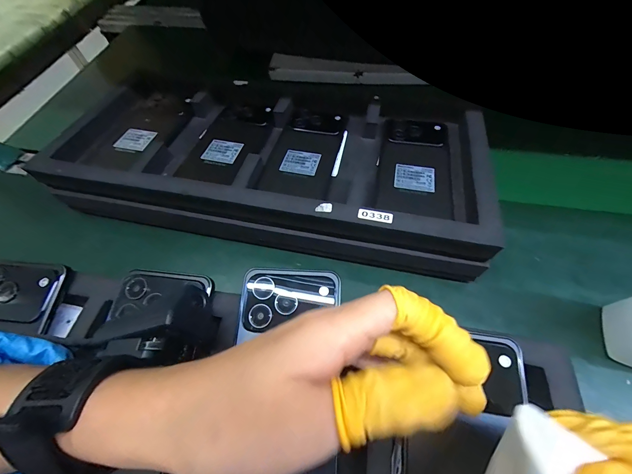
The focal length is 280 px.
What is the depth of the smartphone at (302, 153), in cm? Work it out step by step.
Edge pixels: (318, 112), (290, 195)
True size across the line of sight: about 10.4 cm
Size in pixels = sqrt((318 - 290)^2 + (195 - 112)^2) = 88 px
Depth = focal length * true size / size in pixels = 280 * 10.4 / 88 = 33.1 cm
